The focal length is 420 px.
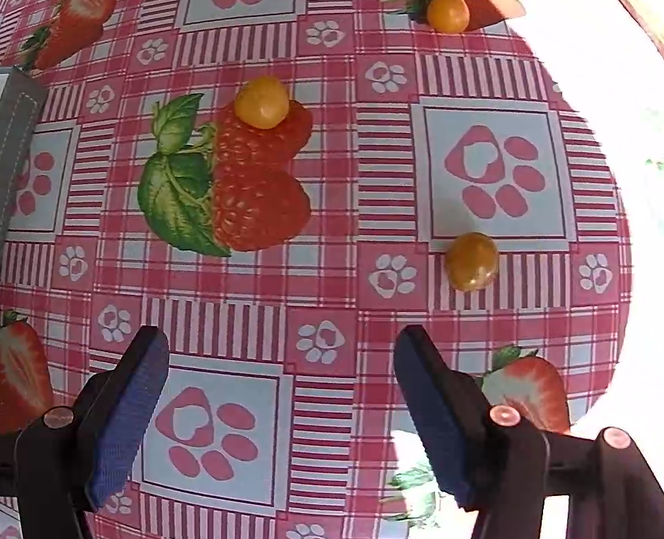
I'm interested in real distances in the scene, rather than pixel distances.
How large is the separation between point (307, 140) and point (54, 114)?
155 millimetres

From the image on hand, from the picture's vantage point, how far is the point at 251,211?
18.0 centimetres

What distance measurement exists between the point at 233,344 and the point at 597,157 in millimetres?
192

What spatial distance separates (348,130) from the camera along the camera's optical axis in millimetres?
181

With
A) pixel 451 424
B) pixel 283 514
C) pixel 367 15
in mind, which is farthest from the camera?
pixel 367 15

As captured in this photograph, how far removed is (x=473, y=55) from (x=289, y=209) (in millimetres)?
121

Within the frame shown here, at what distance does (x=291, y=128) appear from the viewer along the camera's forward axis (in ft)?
0.602

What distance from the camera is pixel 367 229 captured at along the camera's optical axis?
0.176 m

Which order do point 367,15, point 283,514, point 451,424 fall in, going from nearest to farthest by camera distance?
point 451,424
point 283,514
point 367,15

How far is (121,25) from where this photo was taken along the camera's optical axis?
19.9 centimetres

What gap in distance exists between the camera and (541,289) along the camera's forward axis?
16.8 centimetres

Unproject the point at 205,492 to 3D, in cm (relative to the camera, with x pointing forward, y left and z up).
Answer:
(16.7, 5.4, -10.4)

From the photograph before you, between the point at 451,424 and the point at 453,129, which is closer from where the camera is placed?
the point at 451,424

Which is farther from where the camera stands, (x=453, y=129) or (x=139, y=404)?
(x=453, y=129)

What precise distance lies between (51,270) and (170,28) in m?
0.150

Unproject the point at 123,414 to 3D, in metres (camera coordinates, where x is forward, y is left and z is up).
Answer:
(0.078, 0.043, -0.032)

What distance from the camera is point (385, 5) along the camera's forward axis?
0.616ft

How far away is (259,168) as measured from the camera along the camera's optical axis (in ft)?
0.598

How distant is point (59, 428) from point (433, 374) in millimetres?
80

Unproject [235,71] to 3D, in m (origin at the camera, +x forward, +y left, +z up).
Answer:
(0.189, 0.047, 0.098)

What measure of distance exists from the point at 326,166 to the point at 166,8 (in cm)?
14.4

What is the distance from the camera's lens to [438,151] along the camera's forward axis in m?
0.178
